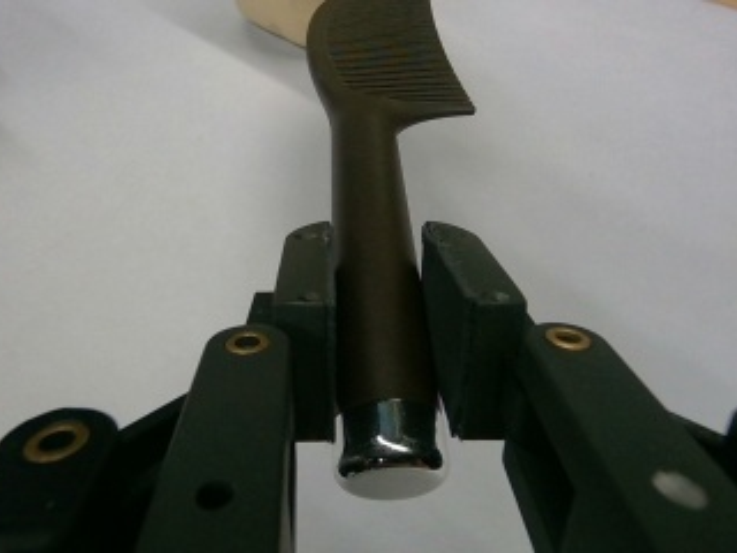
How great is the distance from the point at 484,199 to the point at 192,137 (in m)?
0.162

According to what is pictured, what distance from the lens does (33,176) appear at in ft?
0.873

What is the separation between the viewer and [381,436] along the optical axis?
0.079 m

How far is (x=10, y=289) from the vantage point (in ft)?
0.759

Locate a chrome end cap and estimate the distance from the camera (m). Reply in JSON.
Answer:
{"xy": [390, 441], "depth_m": 0.078}

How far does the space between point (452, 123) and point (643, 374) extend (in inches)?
6.02

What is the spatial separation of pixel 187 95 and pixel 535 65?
0.665ft

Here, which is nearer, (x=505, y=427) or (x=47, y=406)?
(x=505, y=427)

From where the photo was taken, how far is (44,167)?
0.882ft

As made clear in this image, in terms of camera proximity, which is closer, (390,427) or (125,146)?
(390,427)

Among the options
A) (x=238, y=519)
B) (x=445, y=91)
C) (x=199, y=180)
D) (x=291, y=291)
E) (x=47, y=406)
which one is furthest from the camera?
(x=199, y=180)

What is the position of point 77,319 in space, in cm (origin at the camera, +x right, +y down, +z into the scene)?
(-13.4, 2.0, 22.2)

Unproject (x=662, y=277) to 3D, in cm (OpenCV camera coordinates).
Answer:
(12.6, 0.1, 22.1)

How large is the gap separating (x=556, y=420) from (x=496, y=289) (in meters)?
0.023

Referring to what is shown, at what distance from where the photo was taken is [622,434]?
0.056 metres

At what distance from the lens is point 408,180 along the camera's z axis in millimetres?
253

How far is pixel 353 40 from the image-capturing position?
177 mm

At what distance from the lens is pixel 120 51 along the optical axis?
0.315m
